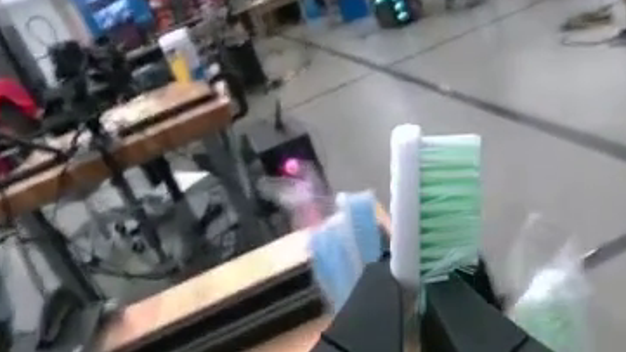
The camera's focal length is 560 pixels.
Q1. Looking at this photo, what's the depth of the white-and-green toothbrush near column 434, row 217? Measure in cm.
A1. 9 cm

Q2. Let me know the depth of the surface at column 136, row 340. Measure in cm.
A2. 55 cm

Q3. Checking: how far is the surface at column 531, row 193 from my camera right now? Measure in cm.
A3. 222 cm

Q4. Compute the depth of the surface at column 427, row 80 in camera coordinates. Measure in cm.
A4. 417 cm

